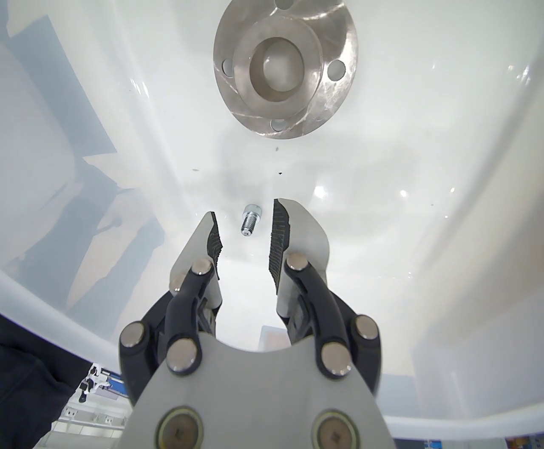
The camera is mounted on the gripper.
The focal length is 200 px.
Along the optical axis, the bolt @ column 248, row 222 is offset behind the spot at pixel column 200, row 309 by 2.3 in.
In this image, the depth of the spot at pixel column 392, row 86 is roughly 3.2 in.
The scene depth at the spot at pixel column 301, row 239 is 3.8 in.
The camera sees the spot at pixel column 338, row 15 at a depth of 2.5 in.
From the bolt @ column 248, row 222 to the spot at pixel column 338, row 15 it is 4.2 in.
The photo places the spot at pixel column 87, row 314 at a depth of 3.4 in.
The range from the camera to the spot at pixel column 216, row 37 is 2.9 in.
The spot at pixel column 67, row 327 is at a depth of 3.0 in.
